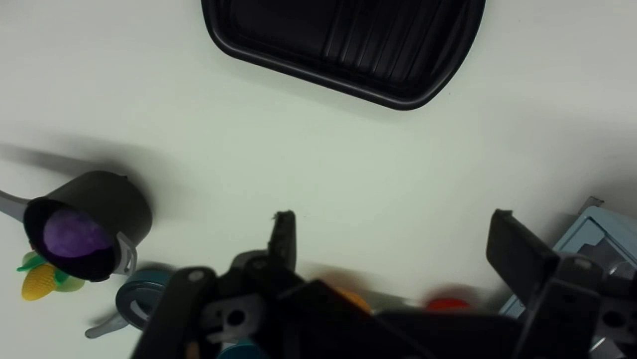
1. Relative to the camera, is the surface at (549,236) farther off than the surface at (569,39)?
yes
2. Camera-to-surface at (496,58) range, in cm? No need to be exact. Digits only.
38
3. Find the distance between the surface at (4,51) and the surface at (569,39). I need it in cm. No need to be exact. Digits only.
60
